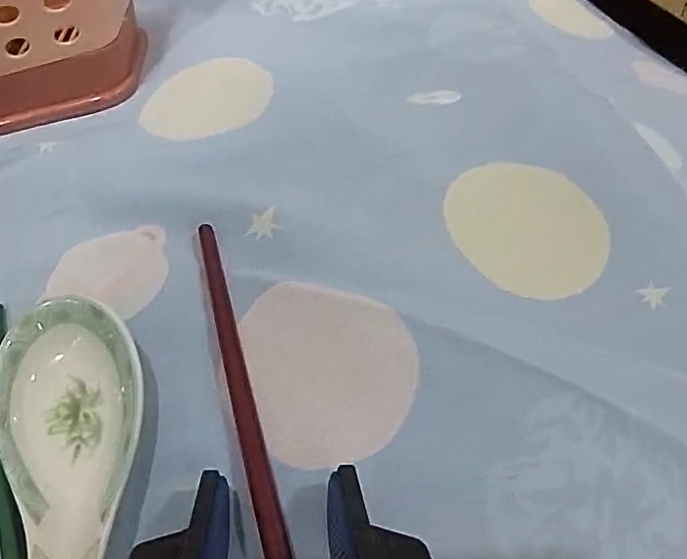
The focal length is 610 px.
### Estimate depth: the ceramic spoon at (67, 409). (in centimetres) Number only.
13.2

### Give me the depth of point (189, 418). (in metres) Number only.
0.136

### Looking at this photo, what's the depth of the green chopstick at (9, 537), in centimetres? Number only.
11.3

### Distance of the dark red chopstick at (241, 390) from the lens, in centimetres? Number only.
13.9

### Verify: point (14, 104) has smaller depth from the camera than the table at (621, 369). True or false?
false

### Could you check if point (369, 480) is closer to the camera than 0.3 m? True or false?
true

